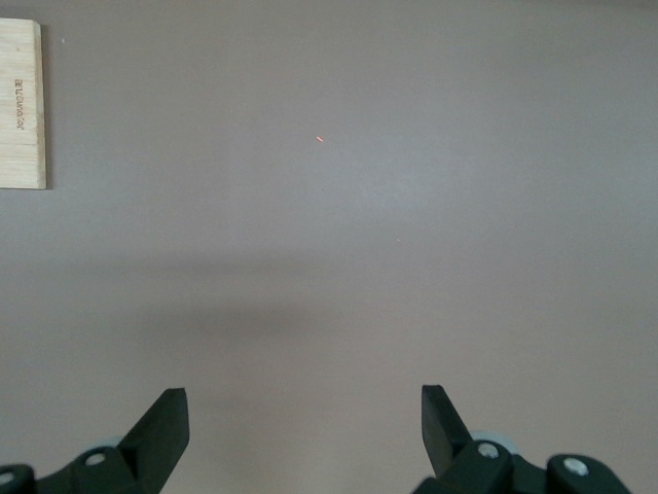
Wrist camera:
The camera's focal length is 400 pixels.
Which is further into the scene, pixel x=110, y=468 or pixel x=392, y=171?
pixel x=392, y=171
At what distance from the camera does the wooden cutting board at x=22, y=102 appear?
56.7 cm
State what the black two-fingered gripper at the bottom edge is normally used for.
It is normally used for grasping and holding objects.
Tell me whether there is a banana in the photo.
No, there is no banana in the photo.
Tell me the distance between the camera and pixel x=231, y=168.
59.8 cm
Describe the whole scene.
A plain grey surface fills most of the view, with a light wooden board partly visible at the upper left. Two black gripper fingers reach in from the bottom edge, and a tiny reddish speck lies on the otherwise mostly empty surface.
